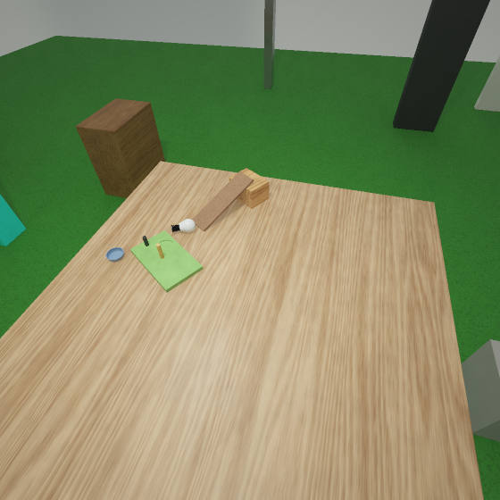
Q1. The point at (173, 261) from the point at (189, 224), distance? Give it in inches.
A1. 5.5 inches

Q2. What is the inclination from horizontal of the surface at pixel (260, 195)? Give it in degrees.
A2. 90°

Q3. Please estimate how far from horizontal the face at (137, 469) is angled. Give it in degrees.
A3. 0°

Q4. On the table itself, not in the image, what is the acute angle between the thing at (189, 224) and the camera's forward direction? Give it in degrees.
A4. 76°

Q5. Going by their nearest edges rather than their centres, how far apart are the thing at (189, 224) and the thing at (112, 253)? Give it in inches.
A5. 6.2 inches

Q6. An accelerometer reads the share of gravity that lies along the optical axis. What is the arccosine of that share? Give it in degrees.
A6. 43°

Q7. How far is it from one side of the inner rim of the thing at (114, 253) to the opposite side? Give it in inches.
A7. 1.9 inches

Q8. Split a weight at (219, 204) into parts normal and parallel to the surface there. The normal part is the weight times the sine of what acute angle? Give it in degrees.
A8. 68°

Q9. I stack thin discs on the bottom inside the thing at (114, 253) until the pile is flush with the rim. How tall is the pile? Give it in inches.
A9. 0.5 inches

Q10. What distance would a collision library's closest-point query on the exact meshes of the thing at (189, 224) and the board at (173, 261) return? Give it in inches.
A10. 0.5 inches

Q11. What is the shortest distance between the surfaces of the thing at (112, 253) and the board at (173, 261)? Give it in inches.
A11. 0.7 inches

